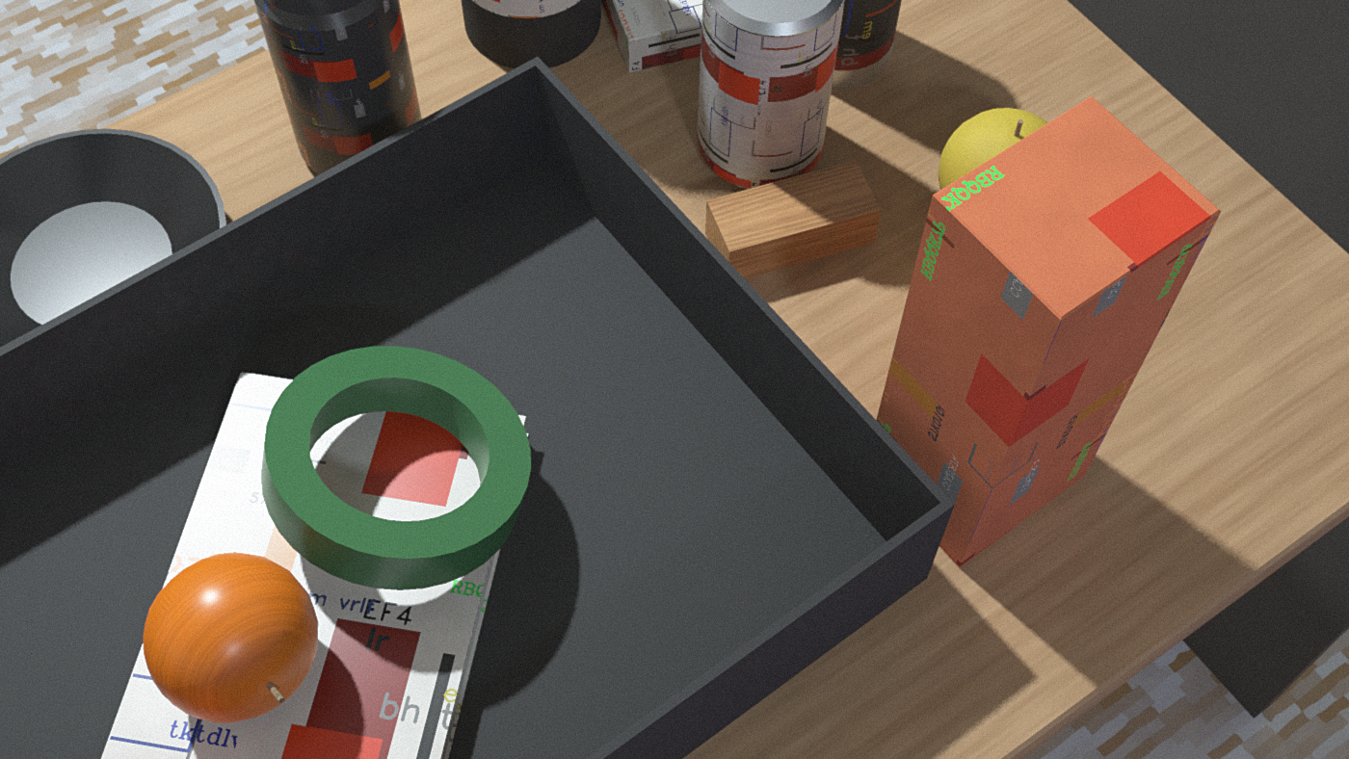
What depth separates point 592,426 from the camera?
0.742 metres

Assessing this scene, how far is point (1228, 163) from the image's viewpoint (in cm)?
83.1

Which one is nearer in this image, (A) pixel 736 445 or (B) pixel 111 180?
(A) pixel 736 445

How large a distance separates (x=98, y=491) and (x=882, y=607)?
0.359 meters

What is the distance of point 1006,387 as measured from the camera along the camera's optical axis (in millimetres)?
588

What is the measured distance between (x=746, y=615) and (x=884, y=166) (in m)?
0.265

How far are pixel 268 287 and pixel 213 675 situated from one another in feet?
0.726

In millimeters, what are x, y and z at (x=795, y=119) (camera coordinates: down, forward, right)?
(-127, 769, 59)

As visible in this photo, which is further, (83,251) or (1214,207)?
(83,251)

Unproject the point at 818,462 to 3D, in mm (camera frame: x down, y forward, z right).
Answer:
(39, 731, 67)

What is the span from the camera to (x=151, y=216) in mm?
799

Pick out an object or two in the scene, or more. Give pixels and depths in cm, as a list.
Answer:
- plate (92, 218): 79.8 cm
- block (794, 220): 77.4 cm

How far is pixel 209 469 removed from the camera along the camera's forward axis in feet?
2.322

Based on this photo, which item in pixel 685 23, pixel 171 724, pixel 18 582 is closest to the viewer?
pixel 171 724

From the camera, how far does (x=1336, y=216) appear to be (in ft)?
3.334

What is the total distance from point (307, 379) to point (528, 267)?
14.8 centimetres

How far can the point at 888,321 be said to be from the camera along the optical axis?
0.778 metres

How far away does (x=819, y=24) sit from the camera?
718 mm
